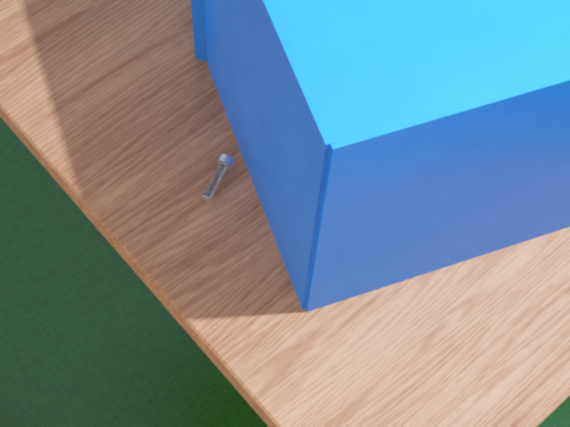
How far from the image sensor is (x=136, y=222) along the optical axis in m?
0.734

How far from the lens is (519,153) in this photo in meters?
0.585

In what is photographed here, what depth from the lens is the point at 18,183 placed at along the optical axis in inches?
57.15

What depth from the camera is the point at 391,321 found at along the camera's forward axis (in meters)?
0.705

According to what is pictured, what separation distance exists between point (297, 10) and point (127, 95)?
28.5 cm

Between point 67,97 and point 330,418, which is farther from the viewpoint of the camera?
point 67,97

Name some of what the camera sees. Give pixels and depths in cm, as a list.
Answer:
- bolt [218,176]: 74.4 cm

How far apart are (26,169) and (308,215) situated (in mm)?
969

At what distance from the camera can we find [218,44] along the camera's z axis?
0.720 metres

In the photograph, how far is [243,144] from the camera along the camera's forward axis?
0.744m

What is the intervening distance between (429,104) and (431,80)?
0.015 m

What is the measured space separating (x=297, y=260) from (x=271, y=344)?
0.070 meters

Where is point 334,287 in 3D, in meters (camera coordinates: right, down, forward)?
(0.035, 0.052, 0.679)

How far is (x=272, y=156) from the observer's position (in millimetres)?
645

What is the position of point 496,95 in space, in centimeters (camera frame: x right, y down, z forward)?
(11.4, -6.4, 51.5)

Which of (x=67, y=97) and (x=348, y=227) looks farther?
(x=67, y=97)

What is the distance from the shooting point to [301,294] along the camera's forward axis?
693mm

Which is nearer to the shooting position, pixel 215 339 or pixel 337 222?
pixel 337 222
